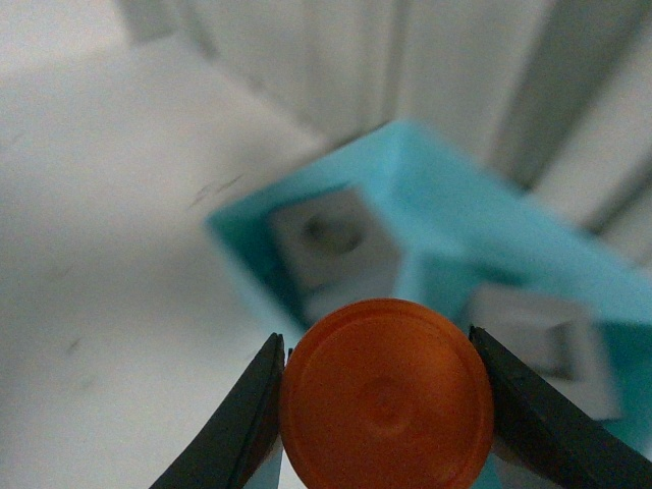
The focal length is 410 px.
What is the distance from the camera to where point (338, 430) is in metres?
0.08

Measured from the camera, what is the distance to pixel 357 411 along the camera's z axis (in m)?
0.08

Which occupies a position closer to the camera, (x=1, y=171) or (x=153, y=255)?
(x=153, y=255)

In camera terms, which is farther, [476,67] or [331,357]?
[476,67]

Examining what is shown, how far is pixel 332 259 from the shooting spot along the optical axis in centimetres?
29.3

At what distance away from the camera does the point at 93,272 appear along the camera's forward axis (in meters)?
0.37

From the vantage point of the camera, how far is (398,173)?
0.41 m

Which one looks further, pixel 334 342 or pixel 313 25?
pixel 313 25

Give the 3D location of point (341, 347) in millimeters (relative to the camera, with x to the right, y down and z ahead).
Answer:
(3, 21, 86)

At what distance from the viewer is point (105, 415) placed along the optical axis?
29.2 centimetres

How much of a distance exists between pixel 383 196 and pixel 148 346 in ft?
0.86

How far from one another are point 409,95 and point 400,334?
1.192 feet

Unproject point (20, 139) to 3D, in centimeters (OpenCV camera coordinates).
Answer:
(-36.9, -13.3, 48.5)

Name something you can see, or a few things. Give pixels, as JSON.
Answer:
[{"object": "box", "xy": [449, 204]}]

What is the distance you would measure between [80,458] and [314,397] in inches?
10.96

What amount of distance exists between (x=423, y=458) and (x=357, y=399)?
17 mm

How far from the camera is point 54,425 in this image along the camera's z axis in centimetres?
28.7

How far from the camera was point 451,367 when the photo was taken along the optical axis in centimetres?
8.3
